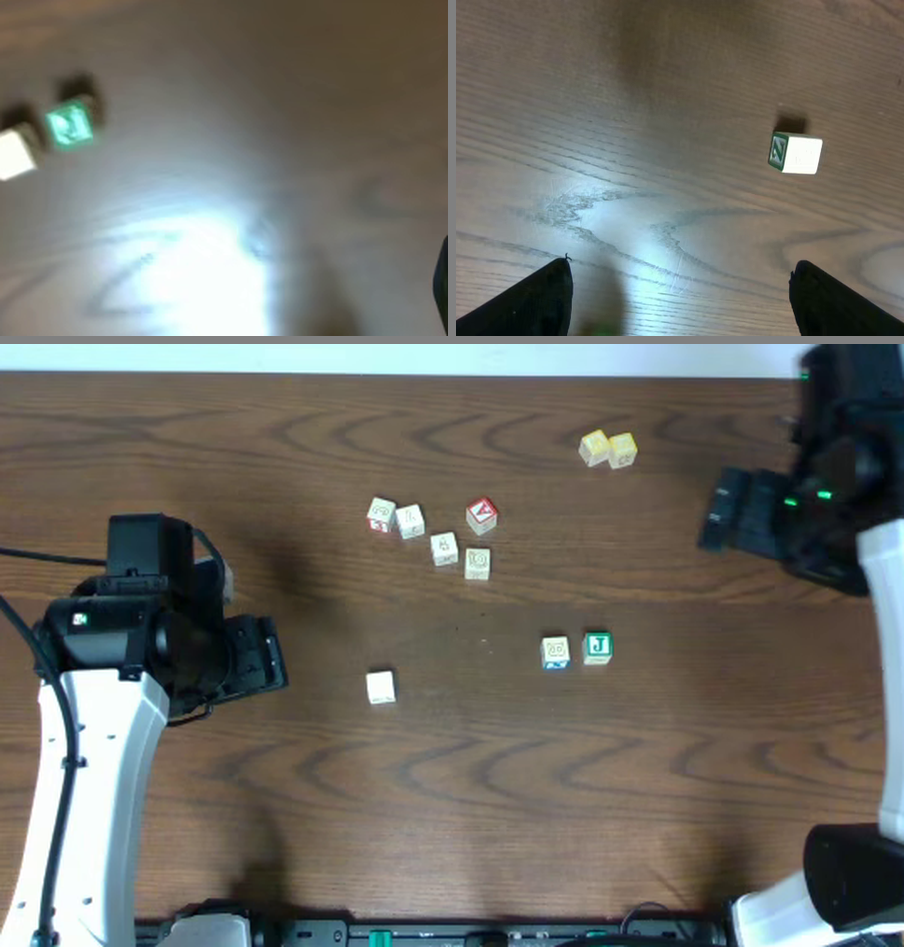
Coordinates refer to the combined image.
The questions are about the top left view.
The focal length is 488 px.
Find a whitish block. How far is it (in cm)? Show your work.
Position in the image: (9, 152)
Opposite edges: (4, 131), (21, 174)
Apparent size = sqrt((21 - 4)**2 + (174 - 131)**2) = 46 px
Actual size ~ 3.4 cm
Depth = focal length * actual size / apparent size = 488 * 3.4 / 46 = 36.1 cm
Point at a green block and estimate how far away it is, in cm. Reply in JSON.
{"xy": [72, 123], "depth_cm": 34.8}
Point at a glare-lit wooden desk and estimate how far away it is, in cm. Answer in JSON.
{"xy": [385, 12], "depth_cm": 35.0}
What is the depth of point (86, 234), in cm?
39.4
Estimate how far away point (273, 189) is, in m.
0.378
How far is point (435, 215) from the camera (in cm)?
37.5
